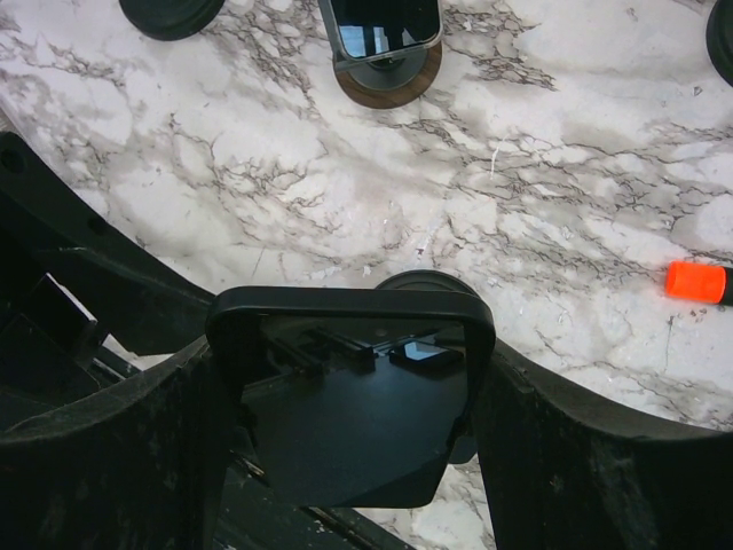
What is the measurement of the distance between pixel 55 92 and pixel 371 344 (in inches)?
19.76

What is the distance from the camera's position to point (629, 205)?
342 mm

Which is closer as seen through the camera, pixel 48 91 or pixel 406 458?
pixel 406 458

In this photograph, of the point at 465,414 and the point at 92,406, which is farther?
the point at 465,414

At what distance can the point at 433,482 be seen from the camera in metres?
0.163

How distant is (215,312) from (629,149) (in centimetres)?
35.6

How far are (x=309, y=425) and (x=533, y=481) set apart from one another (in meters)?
0.072

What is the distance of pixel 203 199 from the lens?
406 millimetres

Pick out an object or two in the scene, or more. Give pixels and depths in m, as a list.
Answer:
- phone (349, 414): 0.133 m

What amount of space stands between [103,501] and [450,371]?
80 millimetres

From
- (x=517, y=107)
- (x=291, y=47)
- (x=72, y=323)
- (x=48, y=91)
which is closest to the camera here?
(x=72, y=323)

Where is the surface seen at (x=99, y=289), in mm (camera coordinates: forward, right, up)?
(167, -102, -4)

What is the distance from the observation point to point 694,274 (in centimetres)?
31.6

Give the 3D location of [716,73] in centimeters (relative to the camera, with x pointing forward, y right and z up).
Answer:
(33.9, 26.4, 15.6)

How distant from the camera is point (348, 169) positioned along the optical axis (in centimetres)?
38.4

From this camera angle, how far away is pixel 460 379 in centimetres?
12.0

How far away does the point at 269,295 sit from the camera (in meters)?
0.103

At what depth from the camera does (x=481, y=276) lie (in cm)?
35.8
